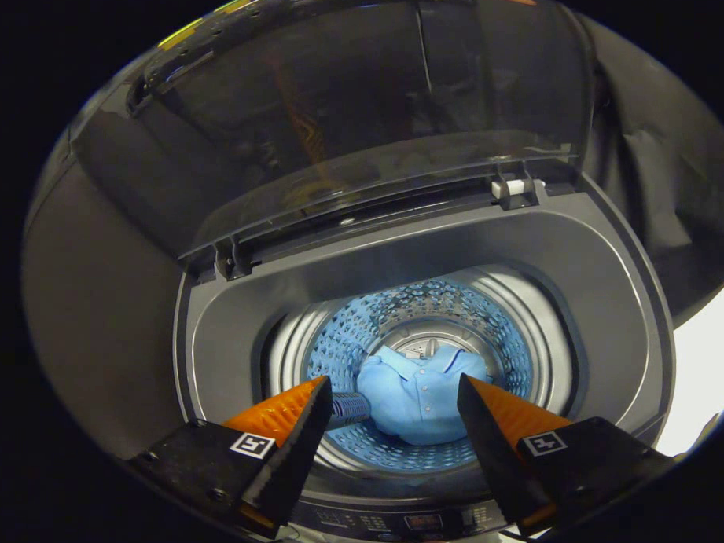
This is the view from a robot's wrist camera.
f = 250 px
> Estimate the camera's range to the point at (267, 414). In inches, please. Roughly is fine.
around 4 inches
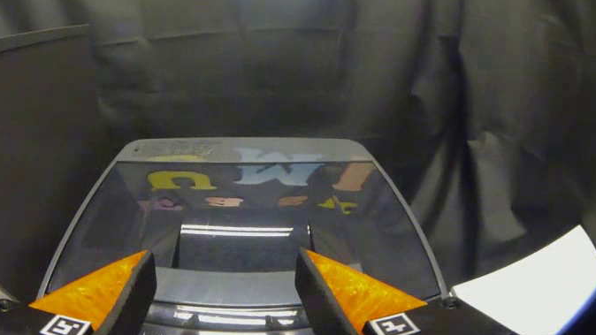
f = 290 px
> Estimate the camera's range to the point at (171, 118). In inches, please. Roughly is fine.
around 31 inches
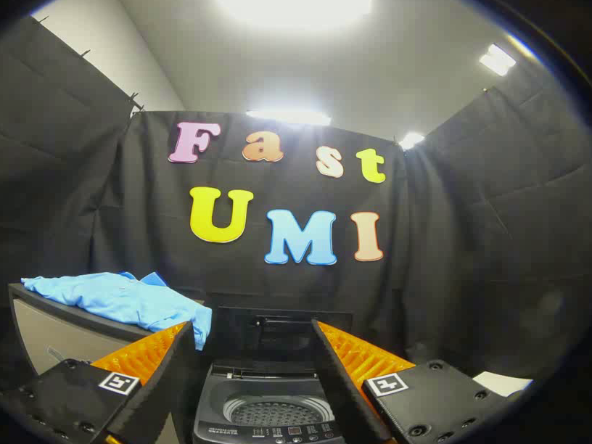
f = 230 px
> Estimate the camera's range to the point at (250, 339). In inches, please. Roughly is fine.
around 20 inches
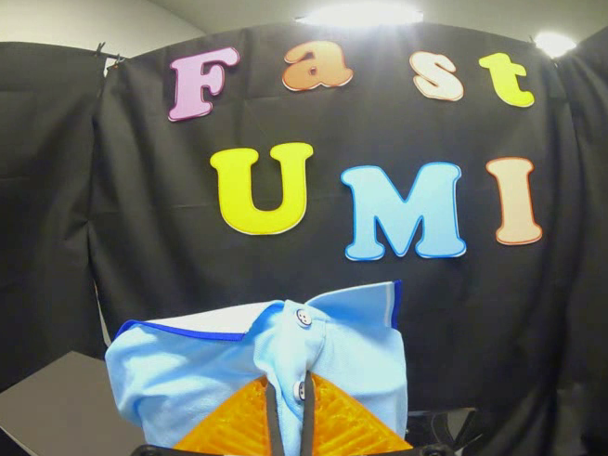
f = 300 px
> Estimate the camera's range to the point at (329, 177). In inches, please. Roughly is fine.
around 34 inches
